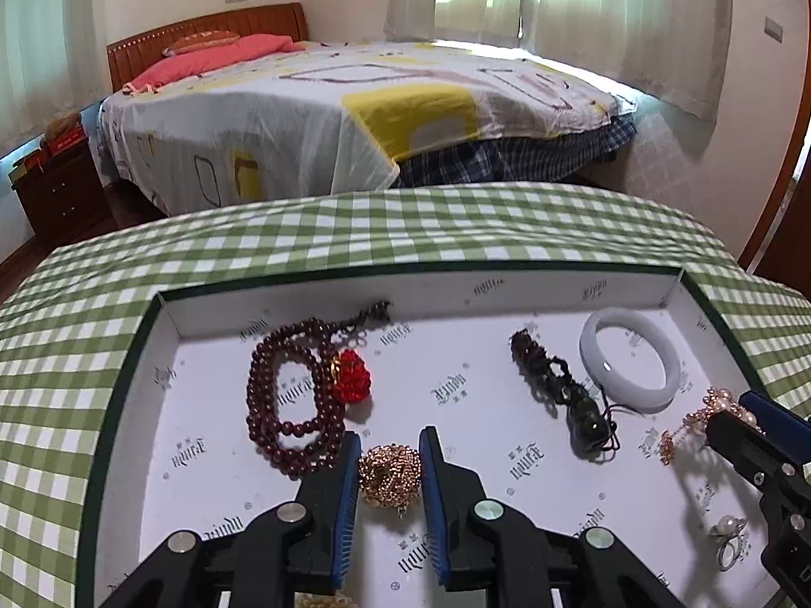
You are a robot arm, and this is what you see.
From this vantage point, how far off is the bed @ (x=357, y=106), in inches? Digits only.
12.4

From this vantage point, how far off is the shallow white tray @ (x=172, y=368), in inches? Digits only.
6.8

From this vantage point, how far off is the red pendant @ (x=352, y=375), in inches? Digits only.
5.9

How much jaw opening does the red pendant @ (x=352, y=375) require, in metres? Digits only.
0.017

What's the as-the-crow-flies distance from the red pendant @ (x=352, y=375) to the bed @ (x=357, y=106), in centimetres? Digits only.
31.1

